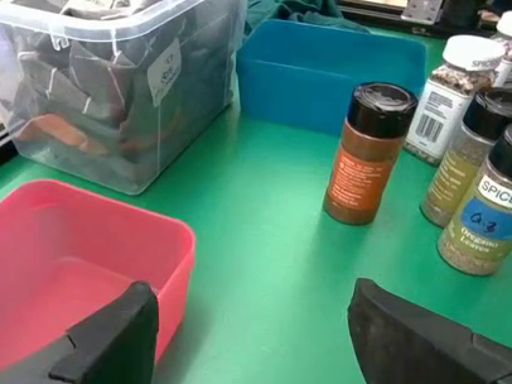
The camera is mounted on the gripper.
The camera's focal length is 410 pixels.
Measured side to side, is the dark lid at (382, 101) larger than 10 cm? (yes/no)

No.

Distance, the pink tray at (54, 252) to the dark lid at (382, 101)?

About 25.4 cm.

